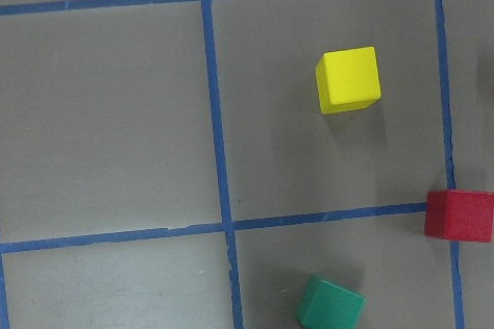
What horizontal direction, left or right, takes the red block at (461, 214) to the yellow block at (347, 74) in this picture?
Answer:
left
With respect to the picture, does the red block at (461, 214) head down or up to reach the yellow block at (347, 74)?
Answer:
up
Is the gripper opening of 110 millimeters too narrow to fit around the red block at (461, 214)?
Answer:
Nope
